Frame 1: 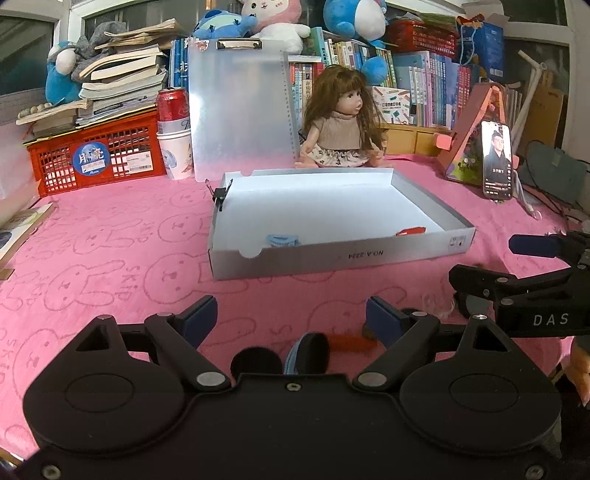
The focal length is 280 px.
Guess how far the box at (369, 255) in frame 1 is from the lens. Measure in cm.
26.8
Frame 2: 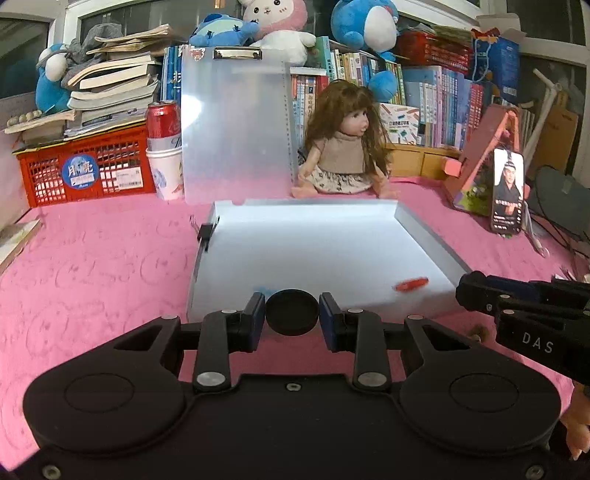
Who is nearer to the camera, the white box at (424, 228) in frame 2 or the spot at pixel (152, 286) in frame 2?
spot at pixel (152, 286) in frame 2
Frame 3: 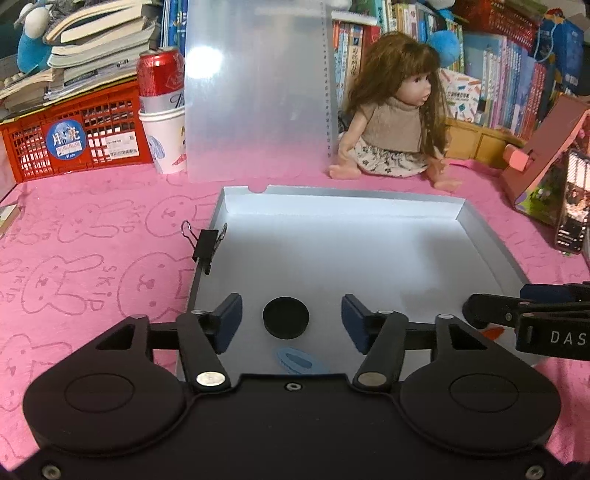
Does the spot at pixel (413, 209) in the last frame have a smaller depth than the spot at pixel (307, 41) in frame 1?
yes
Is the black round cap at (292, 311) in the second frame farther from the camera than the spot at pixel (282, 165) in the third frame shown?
no
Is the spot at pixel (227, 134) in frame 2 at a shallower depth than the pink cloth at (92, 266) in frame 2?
no
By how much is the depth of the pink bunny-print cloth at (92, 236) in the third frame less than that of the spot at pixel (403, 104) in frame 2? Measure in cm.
38.1
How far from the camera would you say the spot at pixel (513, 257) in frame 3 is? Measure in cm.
22.3
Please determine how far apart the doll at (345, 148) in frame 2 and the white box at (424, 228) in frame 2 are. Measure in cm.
24.1
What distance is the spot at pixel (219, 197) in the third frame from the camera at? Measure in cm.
27.1
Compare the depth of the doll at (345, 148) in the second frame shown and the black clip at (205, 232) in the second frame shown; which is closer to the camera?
black clip
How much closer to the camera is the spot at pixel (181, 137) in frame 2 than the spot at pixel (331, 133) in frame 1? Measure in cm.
10.9
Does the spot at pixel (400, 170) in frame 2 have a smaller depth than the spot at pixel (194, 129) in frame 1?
no
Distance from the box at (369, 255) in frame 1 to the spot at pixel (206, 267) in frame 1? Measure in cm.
16.7
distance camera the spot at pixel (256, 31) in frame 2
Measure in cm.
48.8
